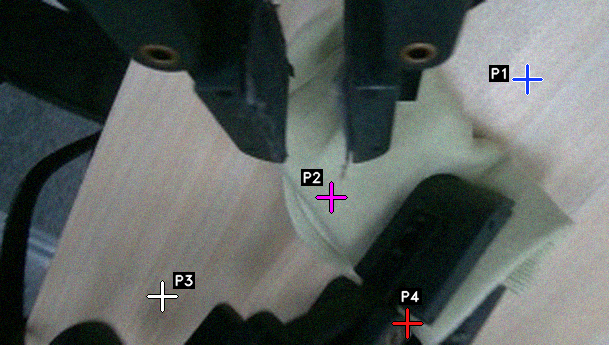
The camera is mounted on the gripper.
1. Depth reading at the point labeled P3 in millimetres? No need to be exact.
About 195mm from the camera.
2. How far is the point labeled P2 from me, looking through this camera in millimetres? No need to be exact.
The depth is 111mm.
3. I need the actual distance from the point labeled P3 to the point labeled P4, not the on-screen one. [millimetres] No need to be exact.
Best guess: 119mm.
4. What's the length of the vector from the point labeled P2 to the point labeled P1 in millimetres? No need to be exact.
roughly 66mm
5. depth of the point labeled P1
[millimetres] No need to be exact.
Somewhere near 121mm.
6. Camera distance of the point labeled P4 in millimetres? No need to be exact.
It's roughly 112mm from the lens.
